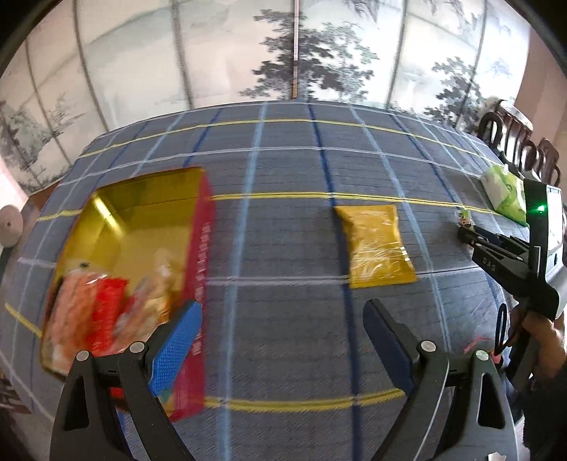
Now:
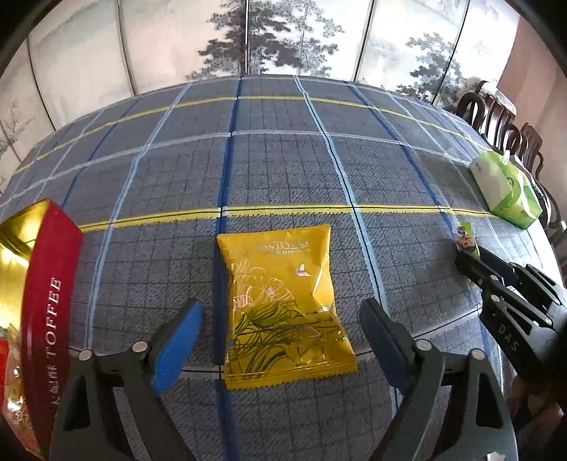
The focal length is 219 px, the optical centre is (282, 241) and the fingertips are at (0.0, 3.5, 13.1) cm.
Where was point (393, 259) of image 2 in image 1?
[428, 228]
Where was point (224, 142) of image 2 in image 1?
[318, 153]
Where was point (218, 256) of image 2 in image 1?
[335, 217]
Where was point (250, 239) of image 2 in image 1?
[355, 208]
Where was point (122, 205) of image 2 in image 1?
[252, 185]
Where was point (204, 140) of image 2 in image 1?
[302, 150]
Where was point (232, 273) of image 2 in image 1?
[350, 224]
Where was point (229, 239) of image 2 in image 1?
[343, 208]
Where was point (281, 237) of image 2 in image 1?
[371, 209]
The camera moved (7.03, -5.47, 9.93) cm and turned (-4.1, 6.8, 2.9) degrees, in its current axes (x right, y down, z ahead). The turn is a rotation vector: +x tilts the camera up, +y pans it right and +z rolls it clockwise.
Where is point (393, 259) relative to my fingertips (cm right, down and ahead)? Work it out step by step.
Same point in image 1: (428, 228)
Lens distortion: too large to triangulate
Estimated depth ≈ 14.9 cm
Right of the camera ≈ 8.3 cm
Down from the camera ≈ 1.3 cm
From the fingertips = (right, down, depth) - fingertips = (8.3, 1.3, 14.9) - (0.0, 3.5, 13.1) = (8.3, -2.2, 1.8) cm
Between the fingers? no
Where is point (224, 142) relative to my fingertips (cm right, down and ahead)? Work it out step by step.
Same point in image 1: (318, 153)
Lens distortion: too large to triangulate
Estimated depth ≈ 20.5 cm
Right of the camera ≈ -6.1 cm
Down from the camera ≈ -10.3 cm
From the fingertips = (right, down, depth) - fingertips = (-6.1, -10.3, 20.5) - (0.0, 3.5, 13.1) = (-6.1, -13.8, 7.4) cm
Between the fingers? no
